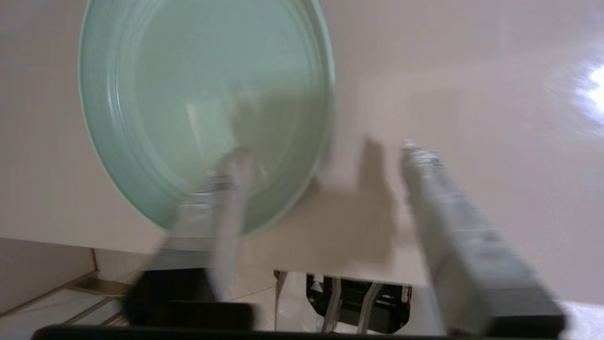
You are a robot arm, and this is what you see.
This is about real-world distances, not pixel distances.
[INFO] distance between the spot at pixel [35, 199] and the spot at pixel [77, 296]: 1725mm
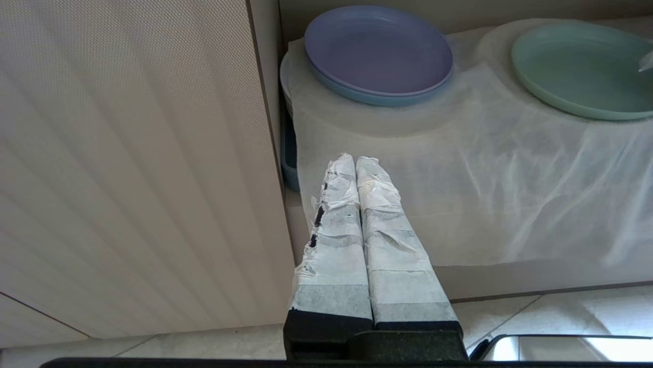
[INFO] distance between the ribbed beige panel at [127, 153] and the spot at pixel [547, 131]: 430mm
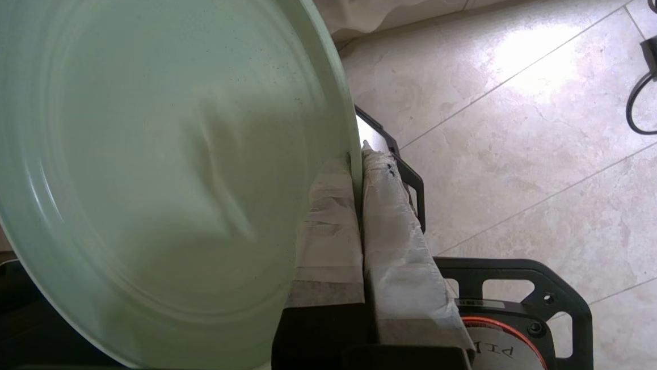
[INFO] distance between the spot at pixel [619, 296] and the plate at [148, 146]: 1215mm
